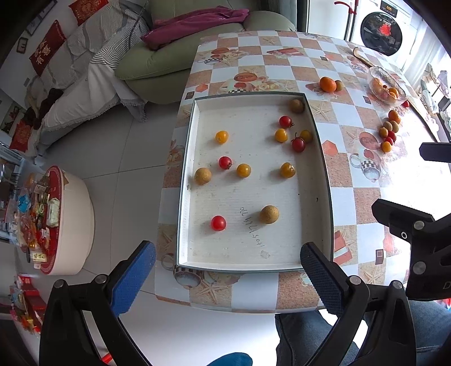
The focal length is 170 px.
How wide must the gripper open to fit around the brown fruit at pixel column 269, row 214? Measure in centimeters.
2.6 cm
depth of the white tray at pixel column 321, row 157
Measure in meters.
0.225 m
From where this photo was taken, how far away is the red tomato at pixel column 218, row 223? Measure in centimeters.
23.4 cm
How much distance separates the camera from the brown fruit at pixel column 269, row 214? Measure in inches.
8.7 in
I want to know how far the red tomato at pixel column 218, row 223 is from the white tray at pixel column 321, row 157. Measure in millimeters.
177 mm
